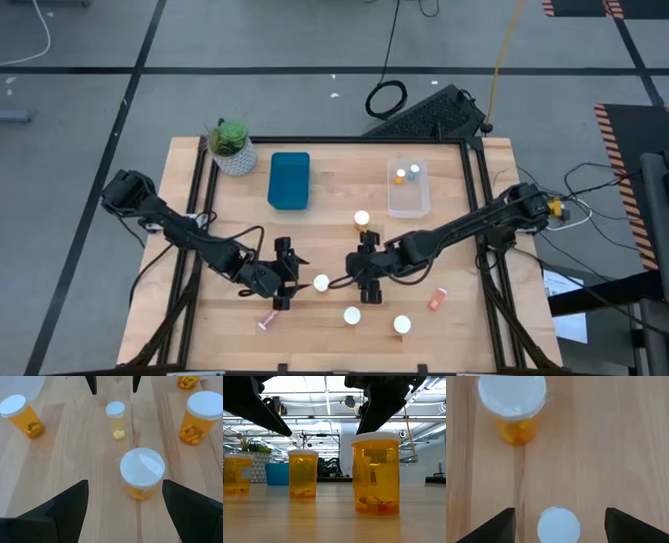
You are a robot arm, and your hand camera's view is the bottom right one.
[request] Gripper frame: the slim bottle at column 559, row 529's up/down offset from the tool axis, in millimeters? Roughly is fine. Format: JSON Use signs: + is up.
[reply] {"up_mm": -21}
